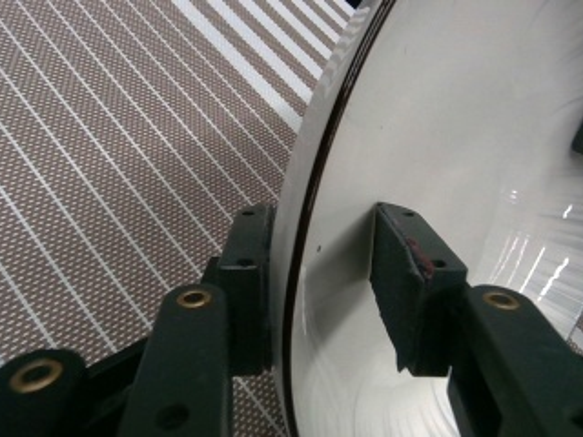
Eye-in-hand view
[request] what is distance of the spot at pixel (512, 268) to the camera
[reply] Close to 182mm.
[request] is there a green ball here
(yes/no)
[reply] No.
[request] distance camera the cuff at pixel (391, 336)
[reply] This image doesn't seem to have a cuff in it.
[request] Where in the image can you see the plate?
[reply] (483, 182)
